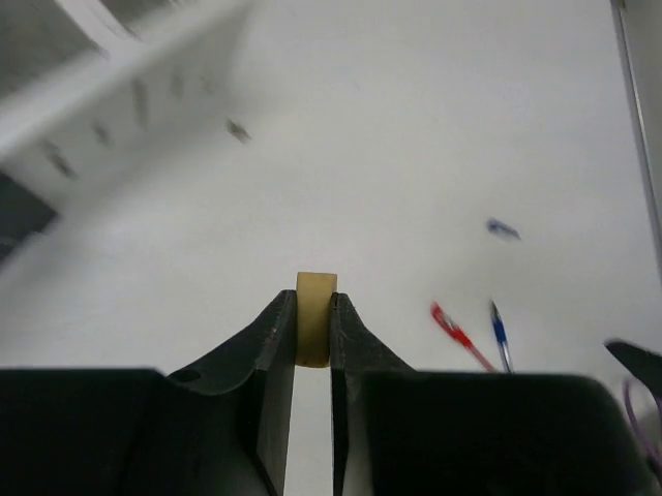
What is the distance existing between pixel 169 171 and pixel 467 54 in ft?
1.226

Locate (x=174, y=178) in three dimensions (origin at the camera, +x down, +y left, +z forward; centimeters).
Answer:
(-6.5, 12.9, 34.2)

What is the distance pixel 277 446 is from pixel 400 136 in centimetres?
39.1

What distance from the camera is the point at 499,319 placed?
469 millimetres

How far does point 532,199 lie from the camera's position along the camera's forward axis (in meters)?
0.510

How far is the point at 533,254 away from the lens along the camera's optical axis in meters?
0.505

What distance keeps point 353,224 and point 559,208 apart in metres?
0.308

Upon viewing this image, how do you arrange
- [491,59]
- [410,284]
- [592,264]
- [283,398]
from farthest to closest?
[592,264] > [491,59] > [410,284] > [283,398]

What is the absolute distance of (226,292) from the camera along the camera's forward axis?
0.353 metres

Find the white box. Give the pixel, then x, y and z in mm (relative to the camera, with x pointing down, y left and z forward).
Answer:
(103, 114), at (-82, 129, 232)

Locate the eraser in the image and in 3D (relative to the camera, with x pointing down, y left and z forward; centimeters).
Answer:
(314, 317), at (2.1, 0.4, 13.4)

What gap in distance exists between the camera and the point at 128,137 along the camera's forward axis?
29.7 centimetres

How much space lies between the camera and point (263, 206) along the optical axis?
37.1 centimetres

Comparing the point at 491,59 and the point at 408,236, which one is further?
the point at 491,59

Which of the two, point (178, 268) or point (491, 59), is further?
point (491, 59)

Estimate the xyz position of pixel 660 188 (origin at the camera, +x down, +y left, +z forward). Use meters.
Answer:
(-0.107, -0.542, 0.649)

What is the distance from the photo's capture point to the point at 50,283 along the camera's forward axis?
301 mm

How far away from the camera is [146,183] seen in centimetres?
33.3

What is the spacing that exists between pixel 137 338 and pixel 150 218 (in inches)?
3.85
